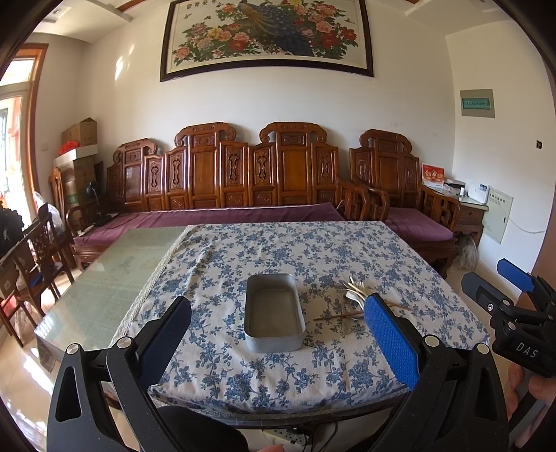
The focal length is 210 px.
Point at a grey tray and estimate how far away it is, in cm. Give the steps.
Location: (275, 322)
Opposite edges: (245, 313), (302, 312)
Apparent size = sqrt((302 - 245)**2 + (313 - 312)**2) = 57 px
Physical size ~ 13.5 cm
Depth = focal length * physical size / apparent size = 210 * 13.5 / 57 = 49.7 cm
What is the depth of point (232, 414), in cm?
29.7
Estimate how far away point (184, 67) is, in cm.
123.6
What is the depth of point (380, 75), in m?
1.301
